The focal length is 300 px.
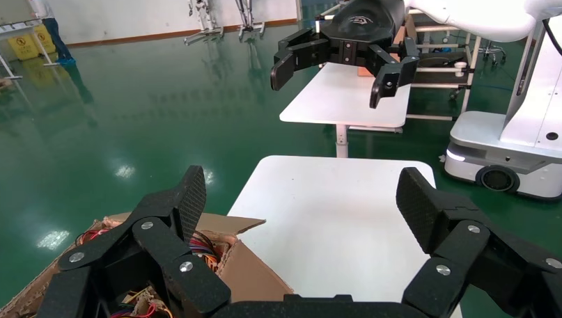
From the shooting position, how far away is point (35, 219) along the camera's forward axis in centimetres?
202.1

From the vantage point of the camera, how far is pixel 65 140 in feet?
9.54

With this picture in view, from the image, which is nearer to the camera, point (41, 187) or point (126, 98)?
point (41, 187)

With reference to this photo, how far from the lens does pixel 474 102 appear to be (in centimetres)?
251.8

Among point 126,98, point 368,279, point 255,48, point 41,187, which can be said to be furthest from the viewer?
point 255,48

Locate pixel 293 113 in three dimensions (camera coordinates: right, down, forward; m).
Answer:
(0.060, -0.220, 1.456)

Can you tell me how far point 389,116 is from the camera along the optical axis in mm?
1318

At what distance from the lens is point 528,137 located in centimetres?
148.9

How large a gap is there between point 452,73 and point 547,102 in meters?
0.77

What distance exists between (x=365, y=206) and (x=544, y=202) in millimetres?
1418

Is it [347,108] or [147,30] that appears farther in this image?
[147,30]

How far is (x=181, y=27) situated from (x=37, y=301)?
6790 millimetres

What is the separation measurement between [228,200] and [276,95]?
1702mm

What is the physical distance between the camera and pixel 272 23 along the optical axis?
5.97 m

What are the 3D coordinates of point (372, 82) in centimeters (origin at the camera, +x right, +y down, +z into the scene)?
(51.1, -42.9, 169.1)

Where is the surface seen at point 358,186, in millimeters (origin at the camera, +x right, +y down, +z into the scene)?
(236, 85, 923)

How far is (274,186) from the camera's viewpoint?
960mm

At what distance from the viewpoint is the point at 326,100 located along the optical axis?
5.040 ft

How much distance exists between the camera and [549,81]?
133.5cm

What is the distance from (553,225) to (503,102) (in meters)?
1.38

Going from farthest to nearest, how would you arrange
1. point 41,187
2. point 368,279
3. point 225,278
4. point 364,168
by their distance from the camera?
point 41,187 → point 364,168 → point 368,279 → point 225,278

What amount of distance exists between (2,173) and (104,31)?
4.86 metres

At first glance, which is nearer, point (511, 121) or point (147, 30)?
point (511, 121)
